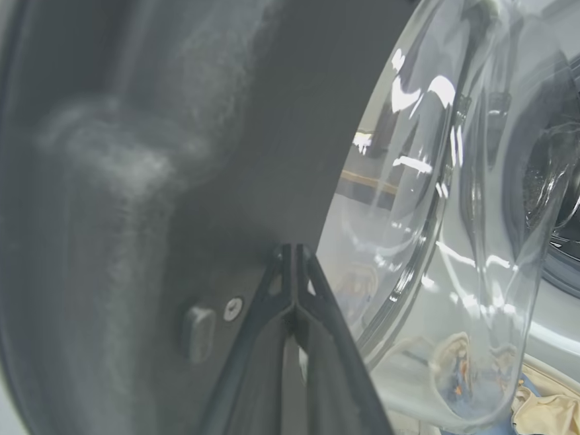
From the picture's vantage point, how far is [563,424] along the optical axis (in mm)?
389

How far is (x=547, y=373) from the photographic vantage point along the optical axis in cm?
44.0

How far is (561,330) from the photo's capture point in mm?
441

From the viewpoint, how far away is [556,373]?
1.434 feet

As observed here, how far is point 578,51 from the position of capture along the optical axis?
0.320 m

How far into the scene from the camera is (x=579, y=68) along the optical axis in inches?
12.80
